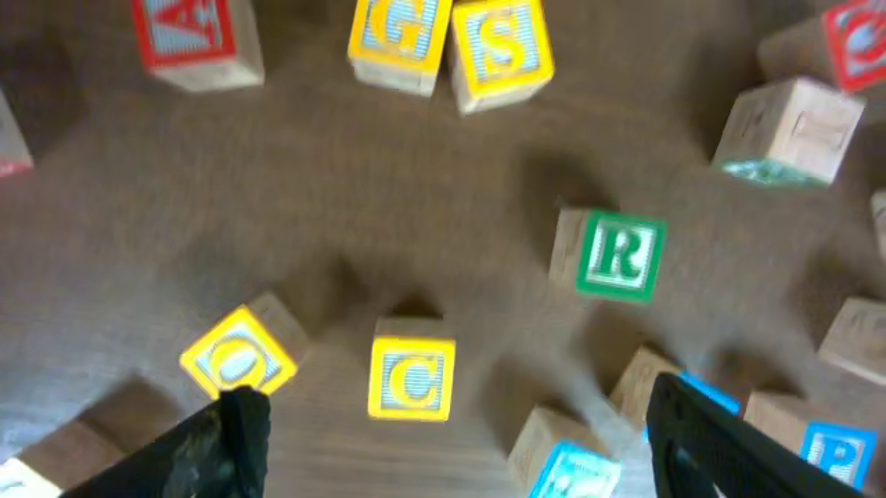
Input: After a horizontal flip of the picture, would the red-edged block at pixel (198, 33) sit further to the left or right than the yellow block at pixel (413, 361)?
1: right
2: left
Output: 1
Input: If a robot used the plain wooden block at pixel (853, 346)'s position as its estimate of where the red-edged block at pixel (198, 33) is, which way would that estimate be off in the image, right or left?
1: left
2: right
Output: 2
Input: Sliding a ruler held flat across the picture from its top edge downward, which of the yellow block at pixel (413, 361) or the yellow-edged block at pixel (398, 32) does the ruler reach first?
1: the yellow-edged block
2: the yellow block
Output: 1
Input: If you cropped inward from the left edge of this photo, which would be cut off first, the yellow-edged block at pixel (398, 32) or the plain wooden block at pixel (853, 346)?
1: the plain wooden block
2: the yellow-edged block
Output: 2
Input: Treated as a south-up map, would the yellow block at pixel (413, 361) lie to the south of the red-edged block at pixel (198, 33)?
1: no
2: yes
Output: 1
